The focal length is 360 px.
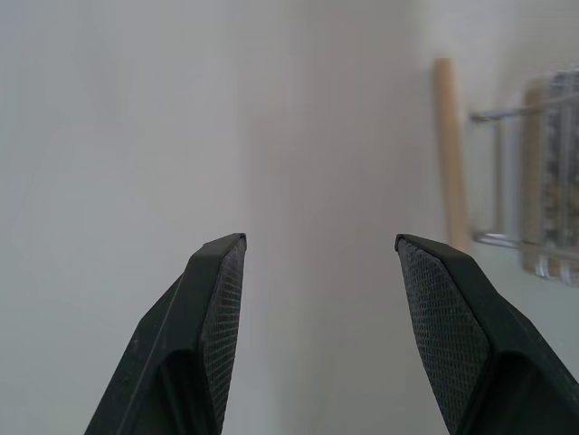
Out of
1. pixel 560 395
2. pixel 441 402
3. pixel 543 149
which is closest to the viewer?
pixel 560 395

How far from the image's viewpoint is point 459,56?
16.7 centimetres

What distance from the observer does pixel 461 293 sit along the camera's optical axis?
0.221 feet

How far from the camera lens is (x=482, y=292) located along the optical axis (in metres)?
0.067

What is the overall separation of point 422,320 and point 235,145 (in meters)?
0.108

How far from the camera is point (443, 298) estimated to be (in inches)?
2.89

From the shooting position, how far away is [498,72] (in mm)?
169

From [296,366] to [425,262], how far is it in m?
0.080

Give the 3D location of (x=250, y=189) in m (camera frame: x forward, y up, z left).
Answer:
(0.161, 0.013, 0.018)

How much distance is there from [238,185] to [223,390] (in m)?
0.101

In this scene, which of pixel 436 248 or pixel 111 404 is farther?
pixel 436 248

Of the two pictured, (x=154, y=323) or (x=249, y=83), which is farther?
(x=249, y=83)

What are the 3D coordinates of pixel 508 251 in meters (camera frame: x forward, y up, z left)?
(0.178, -0.016, -0.110)

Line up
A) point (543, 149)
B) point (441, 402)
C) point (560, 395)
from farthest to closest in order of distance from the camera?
point (543, 149) → point (441, 402) → point (560, 395)

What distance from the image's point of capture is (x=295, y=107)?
0.162m

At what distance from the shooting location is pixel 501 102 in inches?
6.70

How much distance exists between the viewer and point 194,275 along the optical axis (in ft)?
0.236

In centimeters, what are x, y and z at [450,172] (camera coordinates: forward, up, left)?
(17.1, 2.2, -7.7)

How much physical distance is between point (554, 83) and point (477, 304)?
124mm

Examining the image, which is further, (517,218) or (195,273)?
(517,218)

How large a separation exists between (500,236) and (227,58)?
6.13 inches

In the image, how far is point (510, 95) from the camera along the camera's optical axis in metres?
0.170

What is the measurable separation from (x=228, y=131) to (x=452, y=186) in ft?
0.357
